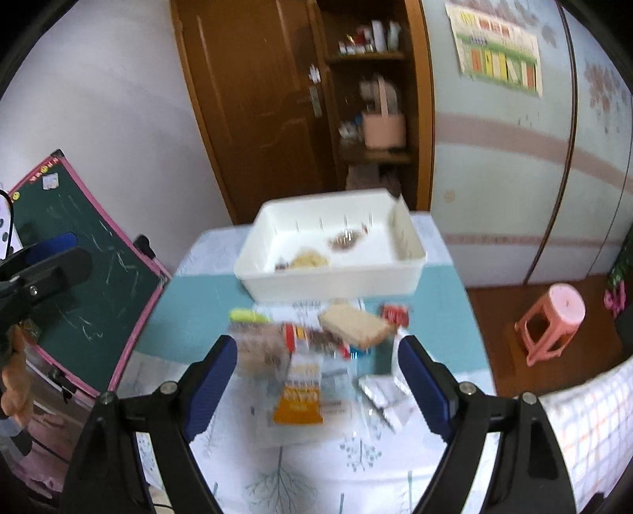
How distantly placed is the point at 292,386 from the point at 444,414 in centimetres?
23.0

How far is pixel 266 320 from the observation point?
0.386 metres

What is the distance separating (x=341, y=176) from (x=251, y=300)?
122.9 centimetres

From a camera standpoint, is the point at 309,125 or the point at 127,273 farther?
the point at 309,125

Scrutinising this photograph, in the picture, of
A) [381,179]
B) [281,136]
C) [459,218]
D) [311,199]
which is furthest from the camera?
[281,136]

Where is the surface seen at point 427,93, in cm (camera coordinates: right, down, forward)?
(35.5, -57.9, 56.1)

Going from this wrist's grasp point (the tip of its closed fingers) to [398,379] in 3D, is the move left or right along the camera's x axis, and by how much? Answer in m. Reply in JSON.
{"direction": "right", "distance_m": 0.089}

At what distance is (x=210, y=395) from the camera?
0.081 metres

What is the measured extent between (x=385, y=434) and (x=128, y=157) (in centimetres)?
134.2

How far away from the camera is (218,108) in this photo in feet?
3.949

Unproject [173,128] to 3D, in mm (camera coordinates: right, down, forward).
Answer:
(-845, -846, 1054)

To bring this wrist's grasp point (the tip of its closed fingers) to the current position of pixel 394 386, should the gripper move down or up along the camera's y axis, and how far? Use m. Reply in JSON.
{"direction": "down", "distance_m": 0.092}

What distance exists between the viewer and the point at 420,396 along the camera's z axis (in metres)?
0.083

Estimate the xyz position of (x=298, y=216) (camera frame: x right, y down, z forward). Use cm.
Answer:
(-4.4, -13.3, 56.4)

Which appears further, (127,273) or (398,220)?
(127,273)

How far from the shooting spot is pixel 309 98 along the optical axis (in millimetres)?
1143

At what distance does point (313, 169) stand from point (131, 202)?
3.631ft

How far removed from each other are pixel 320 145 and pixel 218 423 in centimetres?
147.7

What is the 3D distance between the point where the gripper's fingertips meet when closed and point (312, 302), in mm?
293

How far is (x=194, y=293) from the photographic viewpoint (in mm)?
495

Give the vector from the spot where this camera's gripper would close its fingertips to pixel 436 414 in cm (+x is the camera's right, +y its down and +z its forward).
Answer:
(4.1, 1.4, -6.1)

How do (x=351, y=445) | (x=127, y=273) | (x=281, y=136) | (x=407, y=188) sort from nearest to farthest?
(x=351, y=445) < (x=127, y=273) < (x=407, y=188) < (x=281, y=136)

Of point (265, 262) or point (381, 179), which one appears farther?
point (381, 179)

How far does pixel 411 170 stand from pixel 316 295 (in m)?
0.752

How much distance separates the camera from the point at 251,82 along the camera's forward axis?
1079mm

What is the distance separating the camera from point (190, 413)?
6.3 centimetres

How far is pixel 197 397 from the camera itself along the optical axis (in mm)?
71
